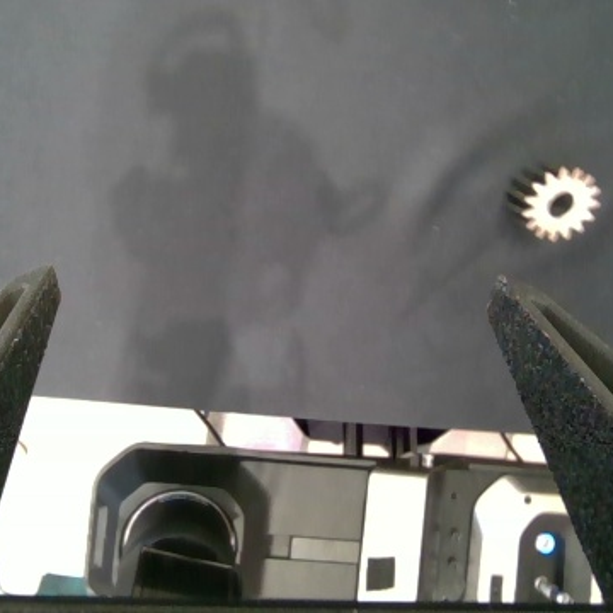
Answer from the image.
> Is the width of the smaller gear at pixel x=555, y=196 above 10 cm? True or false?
false
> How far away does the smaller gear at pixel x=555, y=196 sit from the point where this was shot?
about 13 in
